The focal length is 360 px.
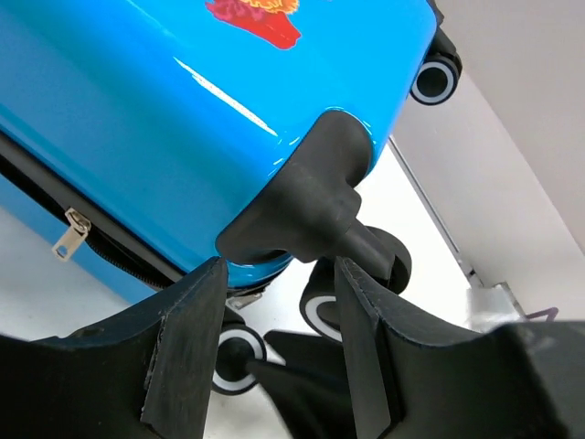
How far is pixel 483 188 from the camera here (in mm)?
622

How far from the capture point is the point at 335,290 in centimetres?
14.4

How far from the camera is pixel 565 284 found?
1.941ft

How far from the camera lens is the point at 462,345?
0.042 meters

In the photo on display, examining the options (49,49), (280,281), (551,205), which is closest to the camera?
(49,49)

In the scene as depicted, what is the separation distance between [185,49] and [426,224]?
0.548 meters

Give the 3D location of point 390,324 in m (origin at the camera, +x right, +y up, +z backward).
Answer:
(0.021, -0.022, -0.078)

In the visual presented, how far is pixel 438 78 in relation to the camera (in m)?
0.395

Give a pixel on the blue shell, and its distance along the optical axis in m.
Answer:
(137, 111), 0.148 m

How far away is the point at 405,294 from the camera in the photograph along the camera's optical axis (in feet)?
1.660

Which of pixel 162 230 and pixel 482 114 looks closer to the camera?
pixel 162 230

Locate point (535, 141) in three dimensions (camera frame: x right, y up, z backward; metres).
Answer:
(0.376, 0.130, -0.554)

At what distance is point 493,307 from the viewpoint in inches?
23.86

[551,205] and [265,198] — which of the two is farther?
[551,205]

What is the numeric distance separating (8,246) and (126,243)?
0.490 feet

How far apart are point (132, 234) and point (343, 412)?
17.9 centimetres

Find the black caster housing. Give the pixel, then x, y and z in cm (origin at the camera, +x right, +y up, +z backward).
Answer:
(306, 206), at (0.5, 0.8, -16.1)

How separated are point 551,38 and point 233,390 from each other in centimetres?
61.5

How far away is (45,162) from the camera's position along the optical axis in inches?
7.27
